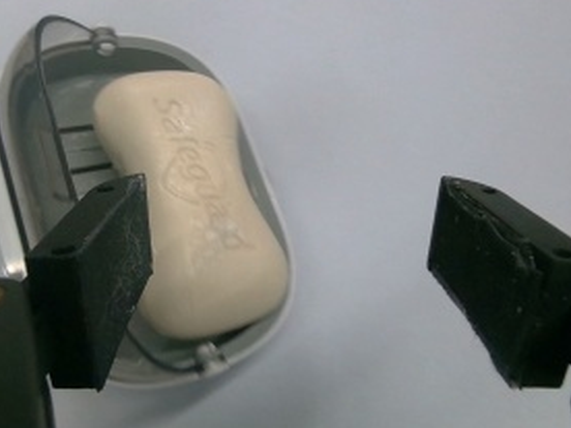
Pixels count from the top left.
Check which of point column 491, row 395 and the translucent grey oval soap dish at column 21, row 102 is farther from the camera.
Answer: point column 491, row 395
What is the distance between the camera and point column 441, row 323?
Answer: roughly 20.5cm
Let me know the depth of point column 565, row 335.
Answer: roughly 7.9cm
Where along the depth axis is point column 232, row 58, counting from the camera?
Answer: roughly 22.2cm
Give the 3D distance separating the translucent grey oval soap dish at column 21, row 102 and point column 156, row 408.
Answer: roughly 12.8cm
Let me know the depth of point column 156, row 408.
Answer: roughly 17.2cm
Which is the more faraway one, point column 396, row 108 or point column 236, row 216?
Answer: point column 396, row 108
